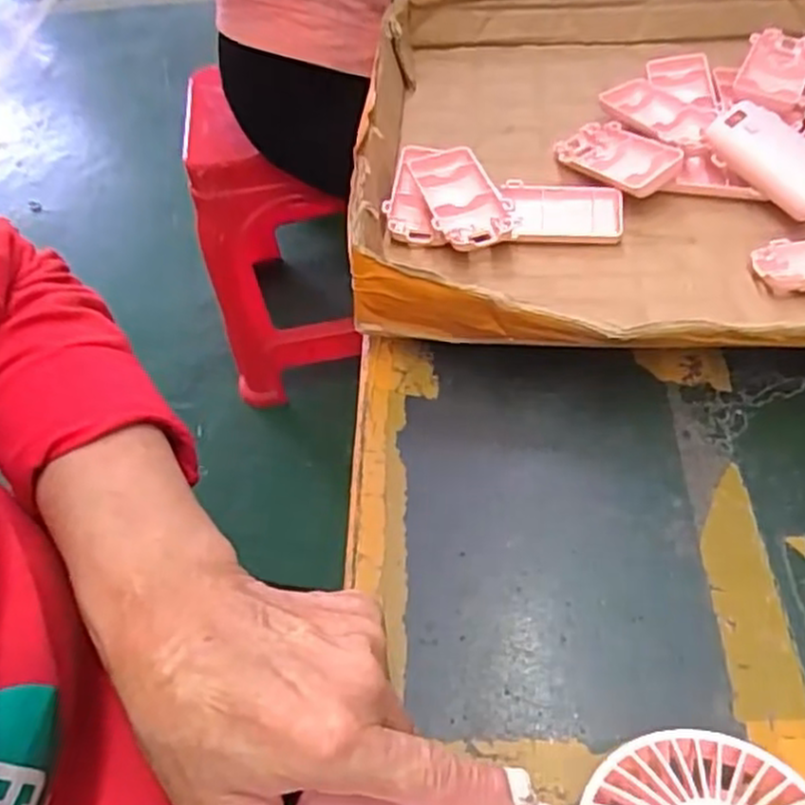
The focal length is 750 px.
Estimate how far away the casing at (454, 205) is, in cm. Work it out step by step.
Edge pixels: (439, 150), (482, 248)
Physical size ≈ 7.1 cm
Apparent size = sqrt((482 - 439)^2 + (248 - 150)^2) = 107 px
Distance = focal length * physical size / apparent size = 750 * 7.1 / 107 = 49.8 cm
